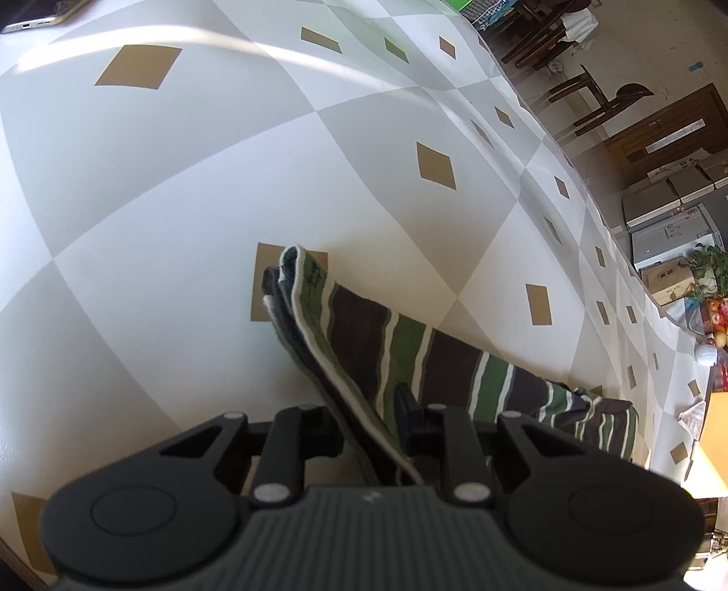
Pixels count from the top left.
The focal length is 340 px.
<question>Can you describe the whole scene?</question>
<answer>A black gripper is in the foreground over a broad surface patterned with white and grey diamonds and small brown squares. A striped piece of fabric lies on the surface at the gripper's fingers. In the background at the upper right there are dark wooden chairs, a brown door and some boxes.</answer>
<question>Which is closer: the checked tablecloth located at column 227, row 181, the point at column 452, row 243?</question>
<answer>the checked tablecloth located at column 227, row 181</answer>
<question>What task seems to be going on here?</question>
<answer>The gripper seems to be handling a piece of cloth, perhaps to fold or move it.</answer>
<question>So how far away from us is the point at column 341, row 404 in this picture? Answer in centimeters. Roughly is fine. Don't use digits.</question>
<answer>eleven centimetres</answer>
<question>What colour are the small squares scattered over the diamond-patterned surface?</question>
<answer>The small squares are brown, close to tan.</answer>
